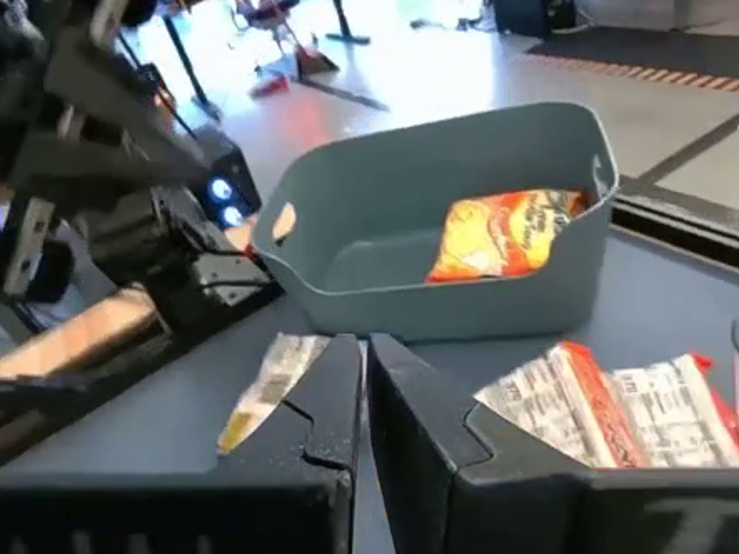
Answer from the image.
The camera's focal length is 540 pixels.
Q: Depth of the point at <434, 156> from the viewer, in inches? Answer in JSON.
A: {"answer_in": 20.4}
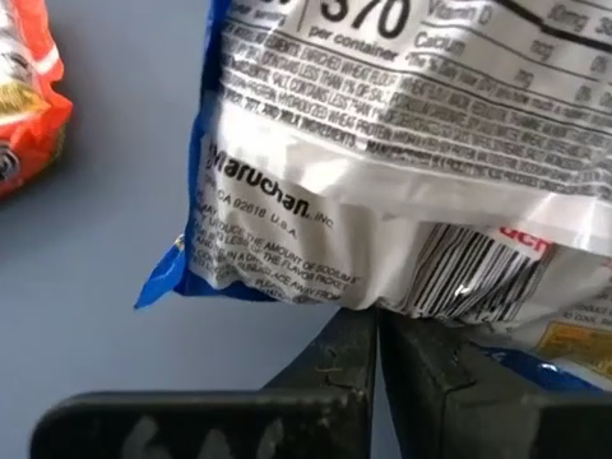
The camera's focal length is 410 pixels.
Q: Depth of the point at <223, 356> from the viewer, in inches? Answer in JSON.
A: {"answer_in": 4.7}
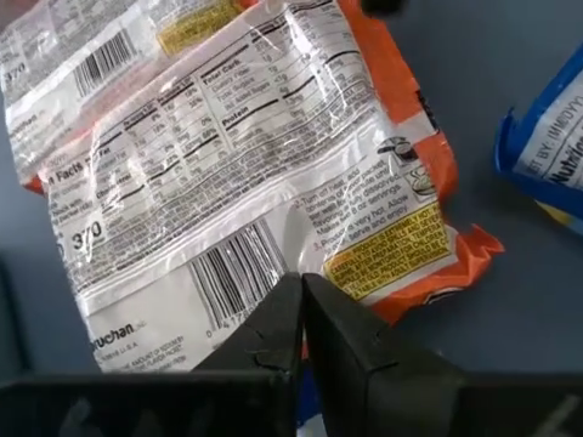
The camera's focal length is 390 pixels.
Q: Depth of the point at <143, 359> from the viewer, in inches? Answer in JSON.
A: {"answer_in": 5.2}
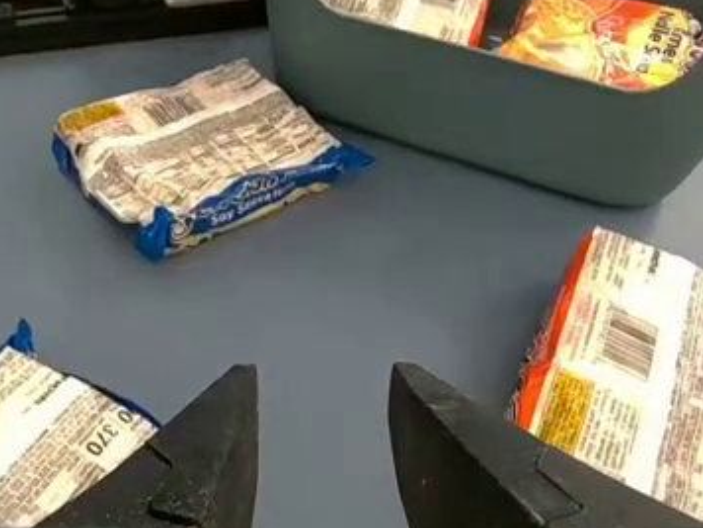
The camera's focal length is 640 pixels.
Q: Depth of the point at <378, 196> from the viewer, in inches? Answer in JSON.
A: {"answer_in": 13.7}
